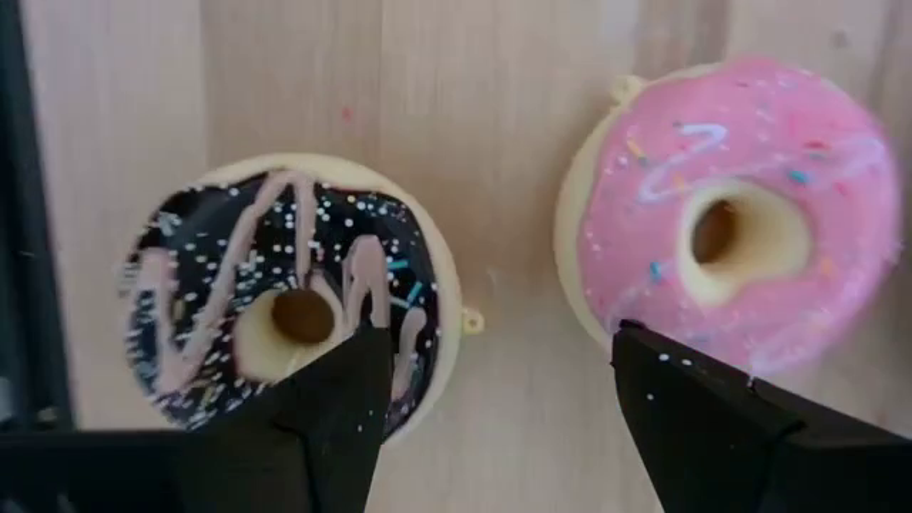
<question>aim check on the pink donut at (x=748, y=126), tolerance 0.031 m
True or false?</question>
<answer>False.</answer>
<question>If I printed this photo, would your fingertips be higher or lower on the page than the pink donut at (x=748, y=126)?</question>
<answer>Lower.</answer>
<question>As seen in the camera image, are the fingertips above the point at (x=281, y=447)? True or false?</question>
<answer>True.</answer>
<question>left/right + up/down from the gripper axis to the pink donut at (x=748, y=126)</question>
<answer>Right by 0.053 m, up by 0.048 m.</answer>
